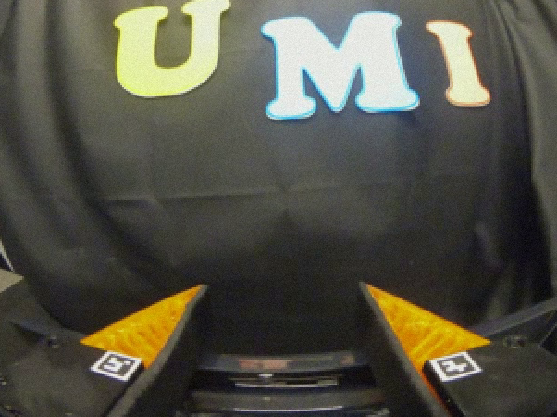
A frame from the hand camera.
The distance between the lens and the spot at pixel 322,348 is 71 centimetres.
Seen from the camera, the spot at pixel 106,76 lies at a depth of 58 centimetres.
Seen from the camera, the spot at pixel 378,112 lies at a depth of 58 centimetres.
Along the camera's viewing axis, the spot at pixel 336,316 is 68 centimetres out.
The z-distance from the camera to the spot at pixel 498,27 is 56 centimetres.
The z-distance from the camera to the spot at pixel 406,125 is 59 centimetres.
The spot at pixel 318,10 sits 55 centimetres from the camera.
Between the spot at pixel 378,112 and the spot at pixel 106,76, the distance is 66 centimetres.
